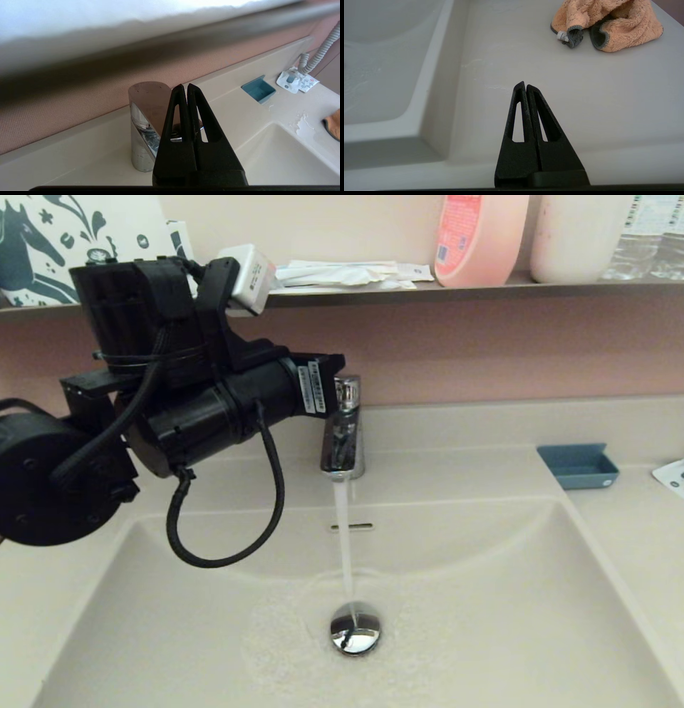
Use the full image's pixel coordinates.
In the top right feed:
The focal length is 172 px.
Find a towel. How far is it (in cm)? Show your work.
Pixel: (609, 24)
Opposite edges: (551, 26), (662, 26)
Size in pixels = 662 - 551 = 111 px
True size ≈ 16.8 cm
Distance = focal length · true size / size in pixels = 172 · 16.8 / 111 = 26.0 cm
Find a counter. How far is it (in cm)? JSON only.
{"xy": [542, 66], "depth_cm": 25.5}
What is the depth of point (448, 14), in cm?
25.0
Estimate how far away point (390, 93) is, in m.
0.269
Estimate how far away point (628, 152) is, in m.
0.178
